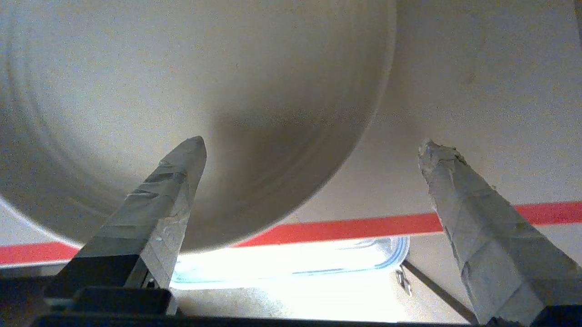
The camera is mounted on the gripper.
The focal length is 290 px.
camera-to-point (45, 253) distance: 152 mm
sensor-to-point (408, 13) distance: 153 mm
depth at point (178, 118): 155 mm
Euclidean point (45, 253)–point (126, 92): 94 mm
